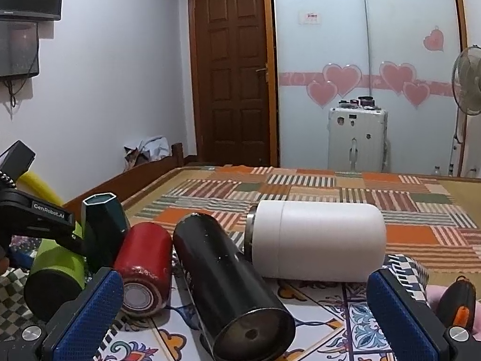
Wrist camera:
**With the camera looking straight north, which compass direction, east or west, leads from the red cup located at (144, 270) toward the fan?**
east

**A robot reported the fan as the less distant object compared with the white cup located at (318, 239). Was that report accurate?**
no

**Turn the photo upside down with a half-turn. Is the fan then to the left or right of the black cup located at (233, 294)?**
left

